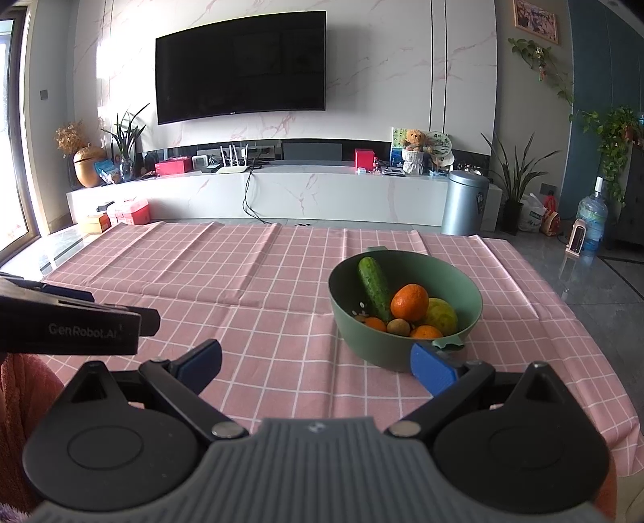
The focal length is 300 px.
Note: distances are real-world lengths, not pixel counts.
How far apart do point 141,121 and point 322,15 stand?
1527 millimetres

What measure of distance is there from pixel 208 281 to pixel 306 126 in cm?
164.6

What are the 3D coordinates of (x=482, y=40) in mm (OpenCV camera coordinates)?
(1121, -1571, 1355)

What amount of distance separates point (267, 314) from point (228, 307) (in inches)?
2.49

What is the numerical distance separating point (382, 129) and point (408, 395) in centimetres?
185.8

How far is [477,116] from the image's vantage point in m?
1.648

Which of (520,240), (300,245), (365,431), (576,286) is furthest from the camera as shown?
(520,240)

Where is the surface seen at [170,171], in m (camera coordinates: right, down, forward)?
(-1.066, -0.725, 1.921)

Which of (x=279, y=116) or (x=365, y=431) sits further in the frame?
(x=279, y=116)

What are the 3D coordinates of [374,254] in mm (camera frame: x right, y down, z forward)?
(82, -24, 430)

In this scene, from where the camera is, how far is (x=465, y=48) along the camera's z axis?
55.74 inches

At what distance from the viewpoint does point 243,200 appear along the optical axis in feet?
6.094

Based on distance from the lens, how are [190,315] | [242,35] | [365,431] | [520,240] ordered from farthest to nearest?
[520,240] → [242,35] → [190,315] → [365,431]

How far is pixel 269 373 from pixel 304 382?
4.3 centimetres

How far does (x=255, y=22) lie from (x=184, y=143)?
1.023 meters

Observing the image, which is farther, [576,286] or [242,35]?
[242,35]

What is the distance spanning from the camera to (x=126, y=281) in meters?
0.496

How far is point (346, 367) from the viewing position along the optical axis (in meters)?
0.345

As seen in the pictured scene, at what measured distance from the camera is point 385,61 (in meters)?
1.549

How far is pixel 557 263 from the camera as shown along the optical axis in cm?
144.8

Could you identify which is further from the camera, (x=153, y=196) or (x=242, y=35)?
(x=153, y=196)

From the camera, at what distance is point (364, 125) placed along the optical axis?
70.46 inches

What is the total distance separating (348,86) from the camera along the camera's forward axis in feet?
5.463
